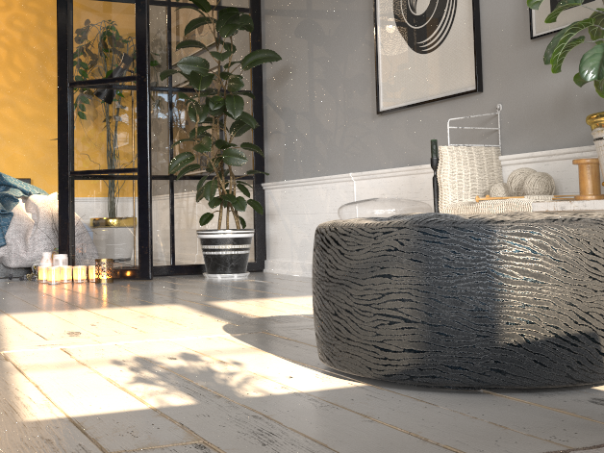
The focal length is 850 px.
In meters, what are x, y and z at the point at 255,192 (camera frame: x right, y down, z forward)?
(-0.32, -0.23, 5.75)

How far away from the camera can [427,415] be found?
153 centimetres

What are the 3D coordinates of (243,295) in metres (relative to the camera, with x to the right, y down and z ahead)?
(-0.27, 0.32, 3.94)

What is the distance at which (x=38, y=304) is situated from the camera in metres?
3.65

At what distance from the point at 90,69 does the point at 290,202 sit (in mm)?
1505

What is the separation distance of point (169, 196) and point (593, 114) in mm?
3242

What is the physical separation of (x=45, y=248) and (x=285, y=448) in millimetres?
4428

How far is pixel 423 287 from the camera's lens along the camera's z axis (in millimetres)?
1695

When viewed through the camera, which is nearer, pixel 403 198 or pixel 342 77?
pixel 403 198

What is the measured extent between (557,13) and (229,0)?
10.4ft

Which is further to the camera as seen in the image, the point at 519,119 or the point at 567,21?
the point at 519,119

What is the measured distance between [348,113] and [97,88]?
1549 mm

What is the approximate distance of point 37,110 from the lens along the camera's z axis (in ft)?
25.1

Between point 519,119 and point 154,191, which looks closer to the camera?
point 519,119

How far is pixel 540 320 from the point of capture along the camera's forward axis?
1.67 m

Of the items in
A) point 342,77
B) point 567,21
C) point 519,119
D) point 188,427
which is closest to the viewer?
point 188,427

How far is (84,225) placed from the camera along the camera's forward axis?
201 inches

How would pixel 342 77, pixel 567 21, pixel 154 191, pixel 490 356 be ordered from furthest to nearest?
pixel 154 191 → pixel 342 77 → pixel 567 21 → pixel 490 356

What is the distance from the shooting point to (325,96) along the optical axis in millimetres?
5014

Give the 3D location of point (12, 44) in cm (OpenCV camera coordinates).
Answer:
(-266, -167, 754)

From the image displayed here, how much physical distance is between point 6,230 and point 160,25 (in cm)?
166

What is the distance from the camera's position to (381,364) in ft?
5.77

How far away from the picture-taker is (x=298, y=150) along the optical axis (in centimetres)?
533
